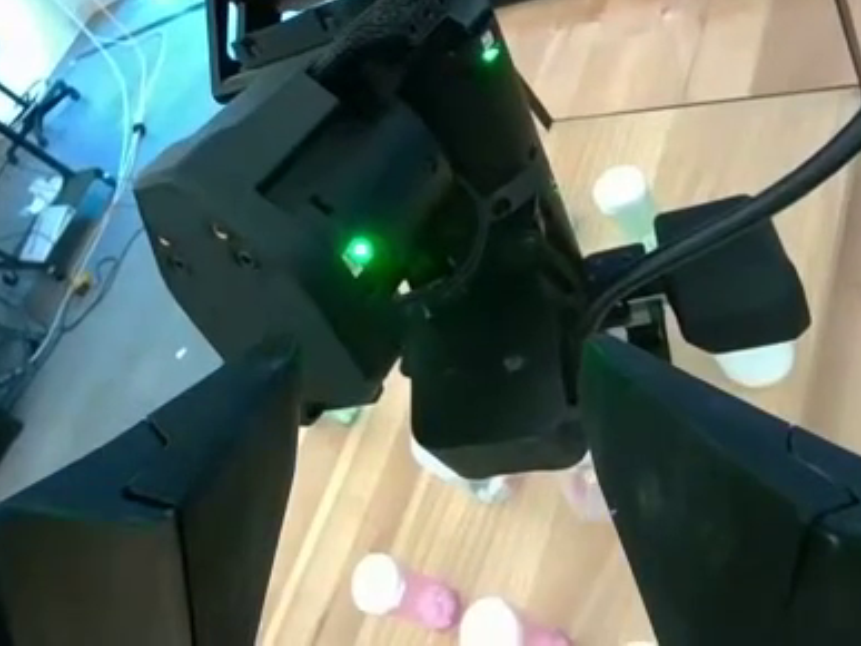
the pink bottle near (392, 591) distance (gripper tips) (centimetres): 27
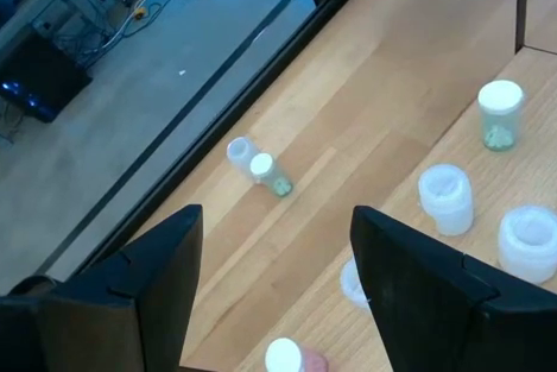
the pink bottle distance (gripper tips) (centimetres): 18
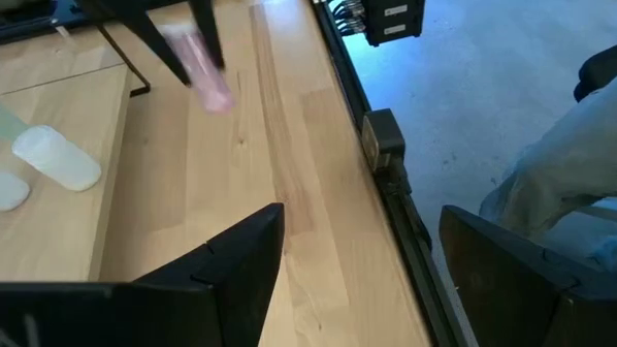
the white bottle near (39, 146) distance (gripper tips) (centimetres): 31
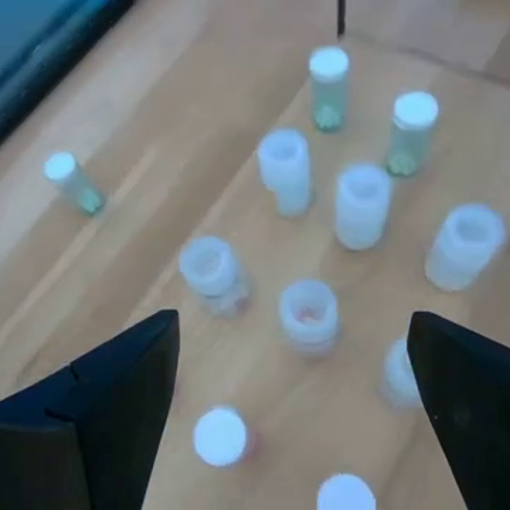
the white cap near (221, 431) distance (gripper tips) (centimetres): 13
